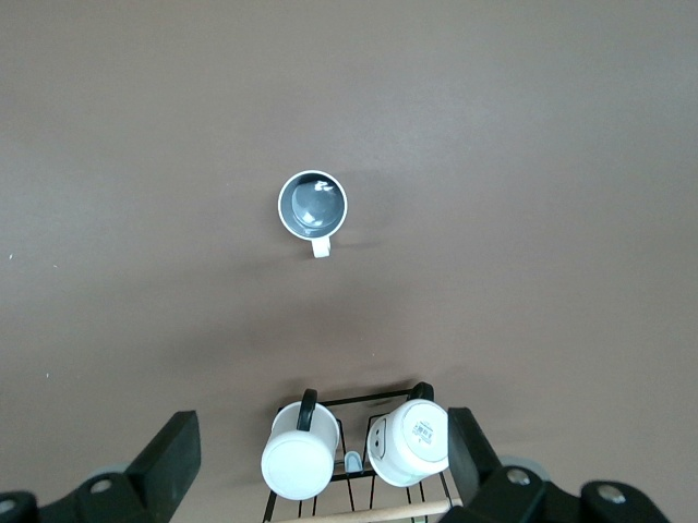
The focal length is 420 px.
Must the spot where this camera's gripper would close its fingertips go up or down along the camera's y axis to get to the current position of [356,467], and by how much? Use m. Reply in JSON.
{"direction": "down", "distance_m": 0.190}

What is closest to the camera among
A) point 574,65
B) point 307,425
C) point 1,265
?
point 307,425

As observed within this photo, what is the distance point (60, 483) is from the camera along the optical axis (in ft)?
2.181

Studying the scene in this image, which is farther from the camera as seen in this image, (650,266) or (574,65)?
(650,266)

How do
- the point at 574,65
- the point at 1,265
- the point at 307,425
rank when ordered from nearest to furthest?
the point at 307,425, the point at 574,65, the point at 1,265

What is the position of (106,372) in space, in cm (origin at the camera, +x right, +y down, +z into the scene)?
(-37.2, 16.5, 63.4)

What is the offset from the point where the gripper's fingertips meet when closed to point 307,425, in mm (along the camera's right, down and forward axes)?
(-44, 139, 352)

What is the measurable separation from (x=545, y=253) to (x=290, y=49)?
45.3cm

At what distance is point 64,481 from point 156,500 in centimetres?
73.3

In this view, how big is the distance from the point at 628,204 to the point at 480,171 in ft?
0.716

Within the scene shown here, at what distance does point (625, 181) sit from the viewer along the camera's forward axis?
0.587m

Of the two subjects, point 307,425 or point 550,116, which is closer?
point 307,425

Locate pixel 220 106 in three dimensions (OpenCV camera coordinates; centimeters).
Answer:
(-17.8, -21.3, 57.0)

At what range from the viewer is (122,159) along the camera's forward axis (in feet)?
1.907

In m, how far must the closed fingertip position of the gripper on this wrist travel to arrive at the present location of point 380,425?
0.435

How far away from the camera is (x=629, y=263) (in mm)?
607

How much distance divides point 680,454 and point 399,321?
0.498 metres

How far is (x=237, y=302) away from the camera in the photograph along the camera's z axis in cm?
61.7

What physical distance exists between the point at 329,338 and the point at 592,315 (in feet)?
1.283

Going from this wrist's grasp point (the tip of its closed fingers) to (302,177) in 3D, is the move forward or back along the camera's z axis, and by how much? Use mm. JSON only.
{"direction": "forward", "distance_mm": 369}

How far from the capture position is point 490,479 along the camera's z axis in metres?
0.105

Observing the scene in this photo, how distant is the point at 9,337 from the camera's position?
62.5 cm

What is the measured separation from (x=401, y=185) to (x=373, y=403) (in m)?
0.330

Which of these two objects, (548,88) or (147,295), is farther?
(147,295)

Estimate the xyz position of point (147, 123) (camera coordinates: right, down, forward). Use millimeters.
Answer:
(-279, -191, 573)

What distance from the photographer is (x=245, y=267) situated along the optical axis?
0.609m

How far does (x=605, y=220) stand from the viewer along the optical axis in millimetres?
597
